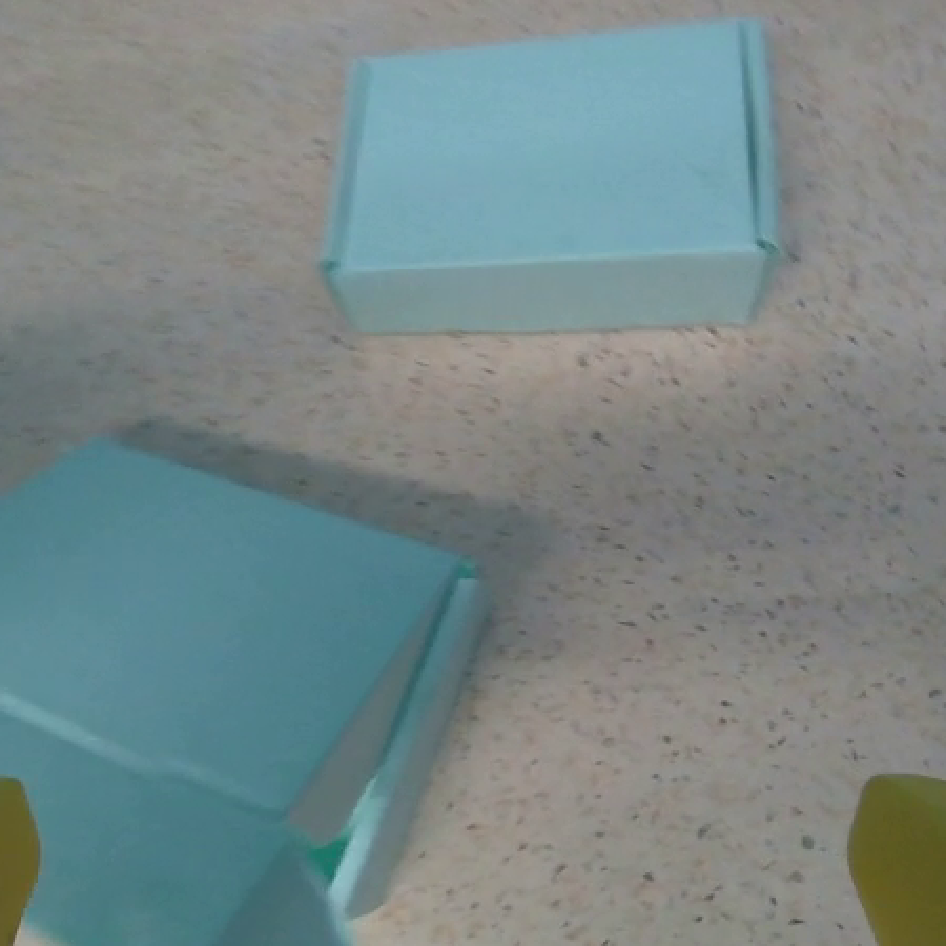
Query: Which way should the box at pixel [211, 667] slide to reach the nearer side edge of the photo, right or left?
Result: left
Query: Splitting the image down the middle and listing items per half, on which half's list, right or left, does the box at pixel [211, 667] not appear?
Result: right
